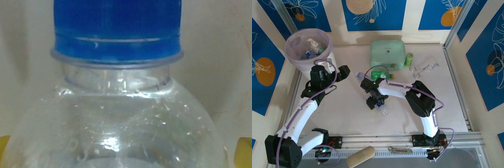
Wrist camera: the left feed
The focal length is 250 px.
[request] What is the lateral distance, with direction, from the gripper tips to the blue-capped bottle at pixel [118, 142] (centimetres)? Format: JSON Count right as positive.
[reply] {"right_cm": -0.3}
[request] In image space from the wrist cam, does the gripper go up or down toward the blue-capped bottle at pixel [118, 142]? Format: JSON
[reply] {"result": "up"}
